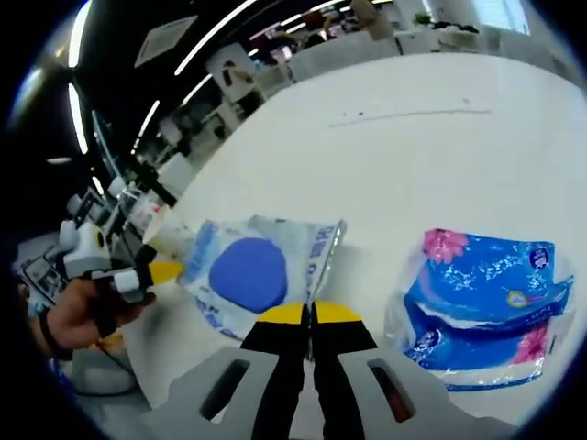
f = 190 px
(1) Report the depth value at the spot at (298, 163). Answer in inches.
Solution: It's roughly 11.0 inches from the lens.
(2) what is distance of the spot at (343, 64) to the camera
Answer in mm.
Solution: The camera is 722 millimetres from the spot at (343, 64).
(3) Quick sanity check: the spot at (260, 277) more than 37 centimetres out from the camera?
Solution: no
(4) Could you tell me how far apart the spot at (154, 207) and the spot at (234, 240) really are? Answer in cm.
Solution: About 16.9 centimetres.
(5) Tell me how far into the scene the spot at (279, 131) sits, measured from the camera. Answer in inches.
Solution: Estimated at 16.4 inches.
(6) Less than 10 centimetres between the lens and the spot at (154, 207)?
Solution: no
